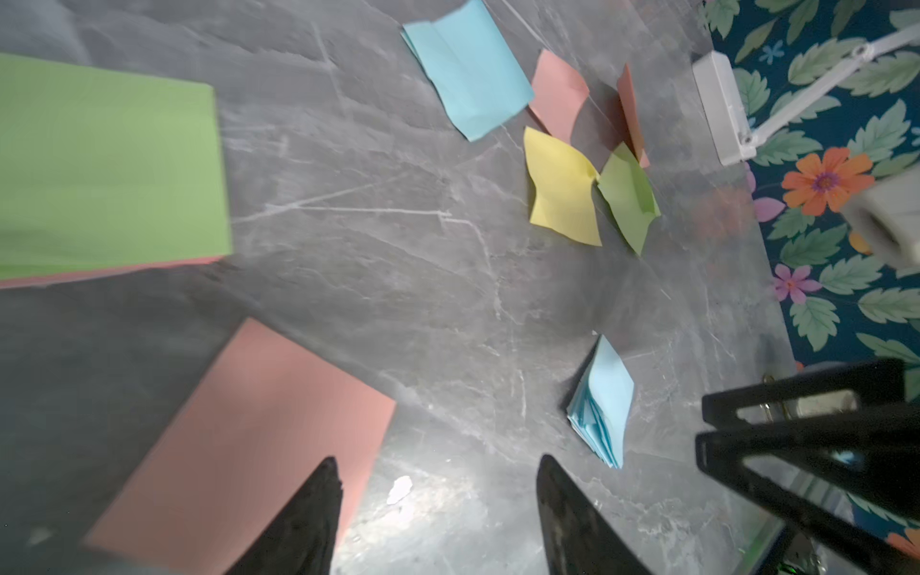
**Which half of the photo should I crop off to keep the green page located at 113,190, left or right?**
Right.

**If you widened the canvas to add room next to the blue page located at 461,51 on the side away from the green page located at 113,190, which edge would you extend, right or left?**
Right.

